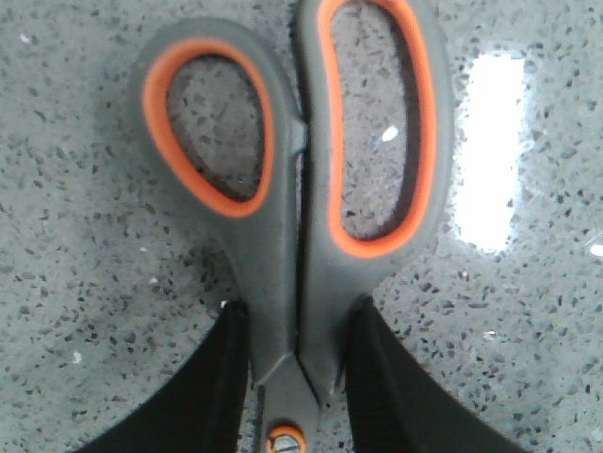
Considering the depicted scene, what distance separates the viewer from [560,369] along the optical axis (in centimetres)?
12.1

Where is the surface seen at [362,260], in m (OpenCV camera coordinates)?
(0.014, 0.012, 0.110)

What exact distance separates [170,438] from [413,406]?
3.7 cm

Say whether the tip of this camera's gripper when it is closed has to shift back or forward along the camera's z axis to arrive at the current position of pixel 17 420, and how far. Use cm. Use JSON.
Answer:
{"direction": "forward", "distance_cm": 1.9}

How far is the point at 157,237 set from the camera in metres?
0.124

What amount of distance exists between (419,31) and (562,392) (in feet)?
0.321

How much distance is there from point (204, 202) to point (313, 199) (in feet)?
0.086

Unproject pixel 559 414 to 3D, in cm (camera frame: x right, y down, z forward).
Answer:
(6.7, 5.4, 12.2)

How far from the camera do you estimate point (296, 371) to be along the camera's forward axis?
0.380 feet

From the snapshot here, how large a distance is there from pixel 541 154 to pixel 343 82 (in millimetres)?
51

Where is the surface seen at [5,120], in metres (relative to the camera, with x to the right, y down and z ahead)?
(-0.078, -0.023, 0.122)

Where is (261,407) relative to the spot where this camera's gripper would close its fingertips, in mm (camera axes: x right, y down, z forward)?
(-10, 19, 6)

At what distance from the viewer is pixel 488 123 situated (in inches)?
4.44

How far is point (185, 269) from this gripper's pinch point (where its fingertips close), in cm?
3.6

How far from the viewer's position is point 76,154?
122 millimetres

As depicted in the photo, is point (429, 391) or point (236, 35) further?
point (236, 35)

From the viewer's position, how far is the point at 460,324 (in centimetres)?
12.1

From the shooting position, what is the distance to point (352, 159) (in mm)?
117

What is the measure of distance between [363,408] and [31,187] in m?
0.101

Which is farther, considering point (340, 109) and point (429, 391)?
point (340, 109)

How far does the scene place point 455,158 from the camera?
0.376 ft

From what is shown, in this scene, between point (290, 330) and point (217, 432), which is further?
point (290, 330)

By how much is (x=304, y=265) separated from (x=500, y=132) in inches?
2.25

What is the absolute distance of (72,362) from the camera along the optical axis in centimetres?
13.1

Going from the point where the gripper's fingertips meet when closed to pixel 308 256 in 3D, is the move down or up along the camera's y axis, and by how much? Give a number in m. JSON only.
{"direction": "up", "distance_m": 0.022}
